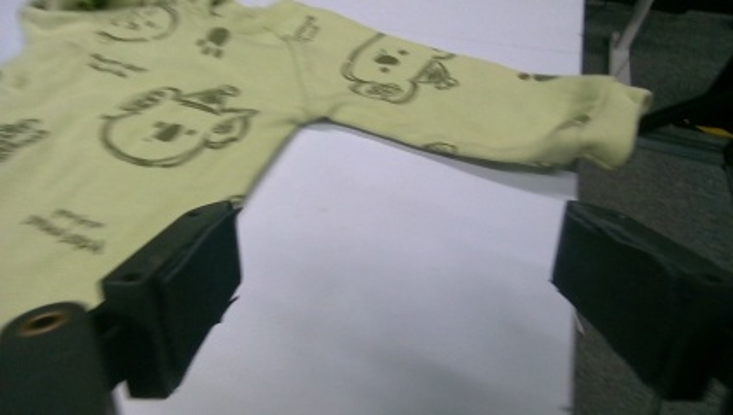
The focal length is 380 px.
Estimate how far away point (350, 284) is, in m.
0.149
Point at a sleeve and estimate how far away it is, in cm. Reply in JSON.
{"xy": [457, 106], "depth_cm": 21.4}
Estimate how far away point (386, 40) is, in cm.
26.5
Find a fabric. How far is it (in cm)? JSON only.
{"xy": [161, 92], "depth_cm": 23.6}
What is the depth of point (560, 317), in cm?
13.5
